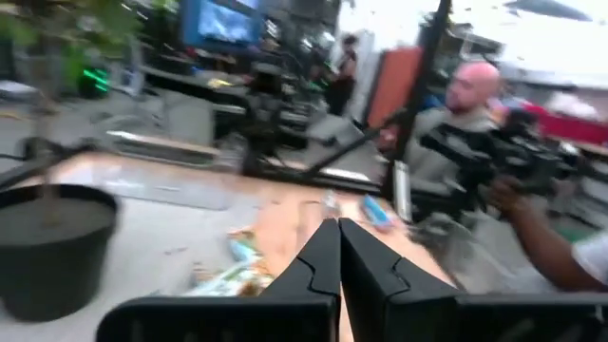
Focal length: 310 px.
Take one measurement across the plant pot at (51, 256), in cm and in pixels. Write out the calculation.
True size ~ 13.7 cm
Edges: (59, 184), (59, 317)
Apparent size = 317 - 184 = 133 px
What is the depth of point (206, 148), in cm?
81.0
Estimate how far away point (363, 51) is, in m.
3.954
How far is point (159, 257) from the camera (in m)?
0.406
